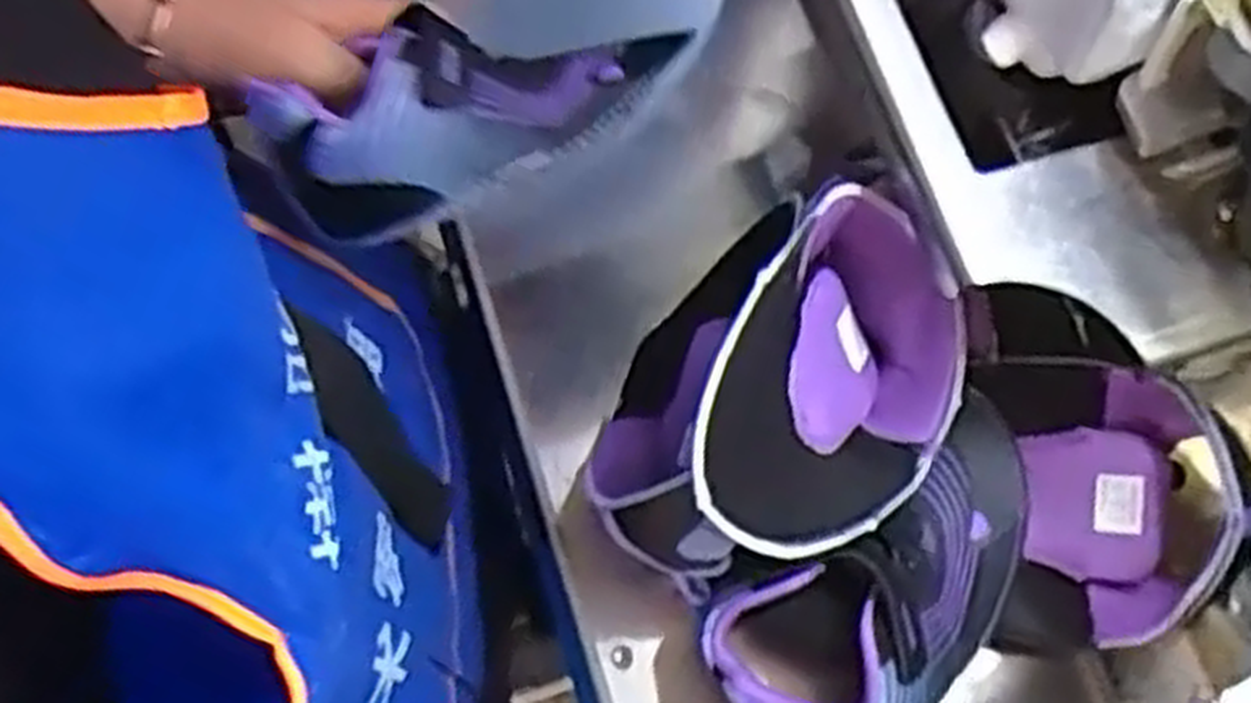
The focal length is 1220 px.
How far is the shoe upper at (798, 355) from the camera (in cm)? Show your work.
Edges: (915, 228), (616, 542)
Real size: about 19.2 cm
Apparent size = sqrt((915 - 616)^2 + (542 - 228)^2) = 434 px
Distance = focal length * real size / apparent size = 1220 * 19.2 / 434 = 54.0 cm
